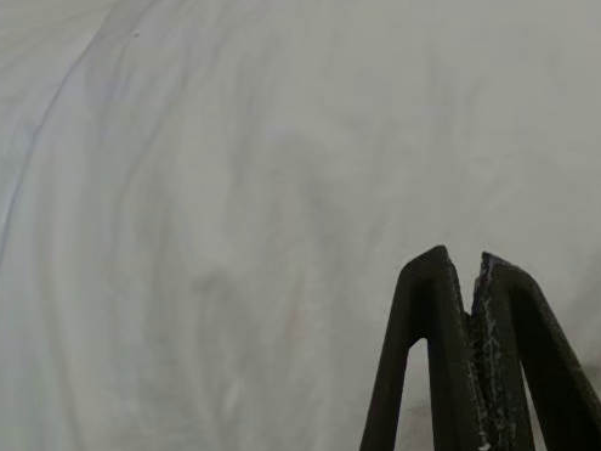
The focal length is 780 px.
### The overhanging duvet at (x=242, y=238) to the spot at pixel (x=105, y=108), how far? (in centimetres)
9.6 cm

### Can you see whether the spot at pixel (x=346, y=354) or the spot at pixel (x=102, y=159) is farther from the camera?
The spot at pixel (x=102, y=159)

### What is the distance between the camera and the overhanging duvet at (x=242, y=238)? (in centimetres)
29.9 cm

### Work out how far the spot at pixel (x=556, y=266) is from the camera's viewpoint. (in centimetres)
27.9 cm

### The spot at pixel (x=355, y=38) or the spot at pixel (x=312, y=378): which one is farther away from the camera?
The spot at pixel (x=355, y=38)

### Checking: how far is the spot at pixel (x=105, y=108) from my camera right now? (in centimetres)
35.2 cm

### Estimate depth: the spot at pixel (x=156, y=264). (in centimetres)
30.4 cm

